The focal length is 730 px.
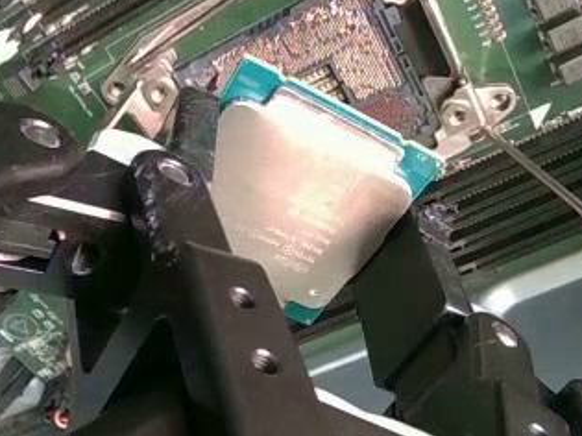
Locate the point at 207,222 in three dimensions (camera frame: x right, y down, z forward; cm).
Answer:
(-1.2, 0.1, 10.5)

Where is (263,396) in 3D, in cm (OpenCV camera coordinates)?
(-0.3, 1.8, 7.5)

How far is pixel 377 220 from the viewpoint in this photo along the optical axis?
0.487ft

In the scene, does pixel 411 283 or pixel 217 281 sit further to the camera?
pixel 411 283

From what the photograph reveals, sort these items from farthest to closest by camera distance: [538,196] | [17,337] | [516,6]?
1. [17,337]
2. [538,196]
3. [516,6]

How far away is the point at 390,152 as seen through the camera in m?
0.143

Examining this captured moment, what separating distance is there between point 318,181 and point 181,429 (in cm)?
7.6

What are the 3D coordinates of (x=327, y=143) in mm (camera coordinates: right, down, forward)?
(7, -14, 138)

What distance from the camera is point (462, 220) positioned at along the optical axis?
235 mm

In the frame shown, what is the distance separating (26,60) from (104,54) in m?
0.021

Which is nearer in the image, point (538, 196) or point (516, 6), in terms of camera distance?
point (516, 6)

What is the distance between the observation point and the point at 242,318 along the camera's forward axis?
0.278 ft

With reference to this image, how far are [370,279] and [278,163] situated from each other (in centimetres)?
3.2

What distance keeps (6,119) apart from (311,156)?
58mm

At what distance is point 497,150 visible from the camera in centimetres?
22.3

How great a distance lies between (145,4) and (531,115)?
114 mm

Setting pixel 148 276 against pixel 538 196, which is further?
pixel 538 196

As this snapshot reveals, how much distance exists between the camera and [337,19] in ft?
0.643

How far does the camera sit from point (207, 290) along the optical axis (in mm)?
86

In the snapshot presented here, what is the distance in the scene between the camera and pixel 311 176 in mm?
141

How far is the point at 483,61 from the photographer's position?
0.206 m

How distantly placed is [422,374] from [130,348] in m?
0.053

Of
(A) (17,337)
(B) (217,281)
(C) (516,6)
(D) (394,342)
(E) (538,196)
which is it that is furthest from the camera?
(A) (17,337)
